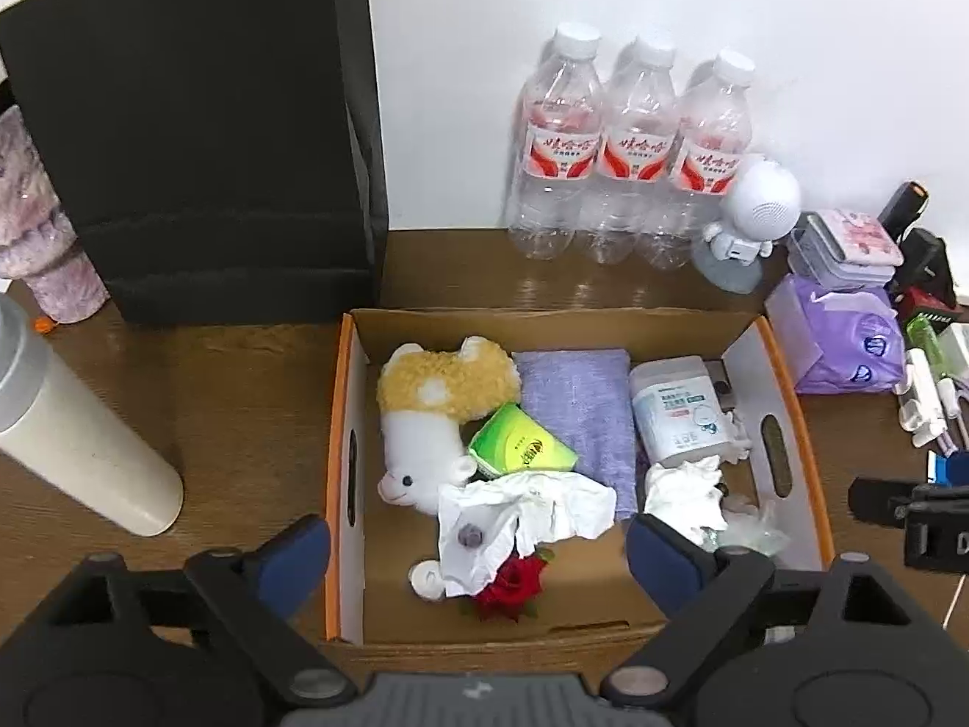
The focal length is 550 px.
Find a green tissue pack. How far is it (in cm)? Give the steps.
Pixel: (520, 447)
Endpoints: (504, 475), (544, 427)
Span in the image = √((544 − 504)² + (475 − 427)²) = 62 px
True span ≈ 4.4 cm
Depth = focal length × true span / span in the image = 550 × 4.4 / 62 = 39.0 cm
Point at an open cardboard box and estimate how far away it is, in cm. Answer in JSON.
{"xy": [802, 453], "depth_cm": 34.8}
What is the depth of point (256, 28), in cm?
23.4
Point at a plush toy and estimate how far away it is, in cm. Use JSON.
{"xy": [435, 401], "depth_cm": 36.6}
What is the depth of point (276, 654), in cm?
6.4
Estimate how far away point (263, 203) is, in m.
0.346
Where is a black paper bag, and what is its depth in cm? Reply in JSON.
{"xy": [203, 138], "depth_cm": 29.4}
